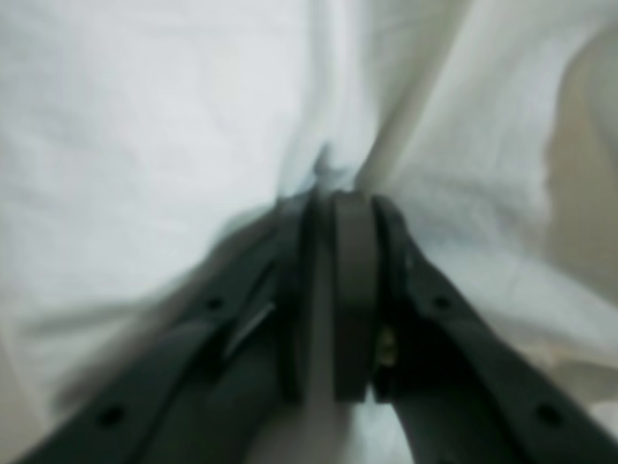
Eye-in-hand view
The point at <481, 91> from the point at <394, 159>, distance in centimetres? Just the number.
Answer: 2.9
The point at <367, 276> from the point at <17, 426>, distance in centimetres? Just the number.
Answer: 7.2
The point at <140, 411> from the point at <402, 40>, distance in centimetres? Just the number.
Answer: 10.4
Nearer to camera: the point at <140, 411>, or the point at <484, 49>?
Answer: point at <140, 411>
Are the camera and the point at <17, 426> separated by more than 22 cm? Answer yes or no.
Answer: No
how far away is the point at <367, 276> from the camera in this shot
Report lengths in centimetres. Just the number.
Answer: 9.2
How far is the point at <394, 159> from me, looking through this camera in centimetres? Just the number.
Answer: 12.1
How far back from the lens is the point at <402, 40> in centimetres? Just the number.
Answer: 12.3
